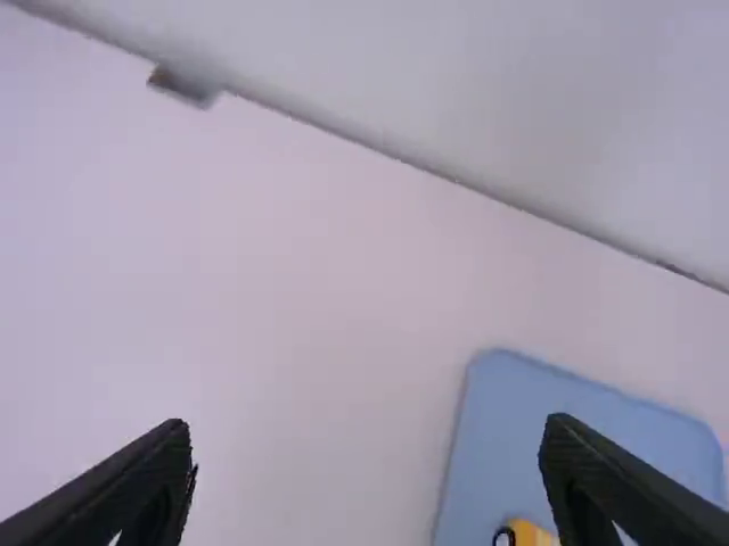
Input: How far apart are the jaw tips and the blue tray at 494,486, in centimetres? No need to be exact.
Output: 34
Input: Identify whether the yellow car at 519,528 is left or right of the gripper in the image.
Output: right
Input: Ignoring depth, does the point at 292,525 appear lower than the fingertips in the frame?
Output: yes
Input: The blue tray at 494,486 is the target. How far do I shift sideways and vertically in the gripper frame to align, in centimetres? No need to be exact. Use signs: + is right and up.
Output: [11, -25]
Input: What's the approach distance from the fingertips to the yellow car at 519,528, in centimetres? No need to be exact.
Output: 16
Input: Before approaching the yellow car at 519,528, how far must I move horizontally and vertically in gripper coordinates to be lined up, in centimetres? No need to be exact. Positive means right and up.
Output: [12, -26]
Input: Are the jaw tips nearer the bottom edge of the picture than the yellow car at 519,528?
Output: no
